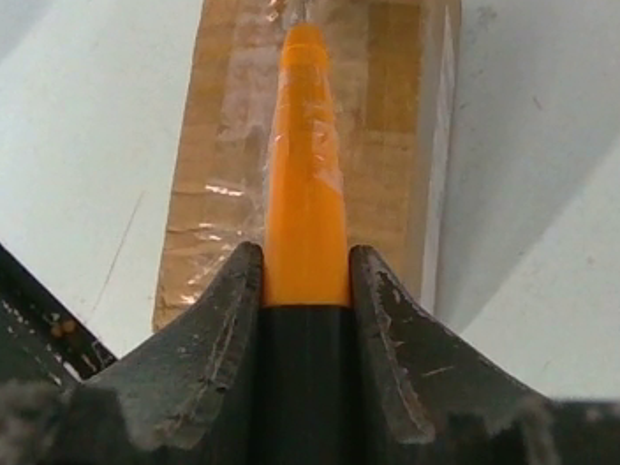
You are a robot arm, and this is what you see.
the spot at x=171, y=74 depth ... 0.430 m
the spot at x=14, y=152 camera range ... 0.439 m
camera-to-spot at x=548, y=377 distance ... 0.372 m
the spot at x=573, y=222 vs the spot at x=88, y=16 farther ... the spot at x=88, y=16
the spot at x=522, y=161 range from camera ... 0.390 m
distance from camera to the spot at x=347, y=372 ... 0.113 m
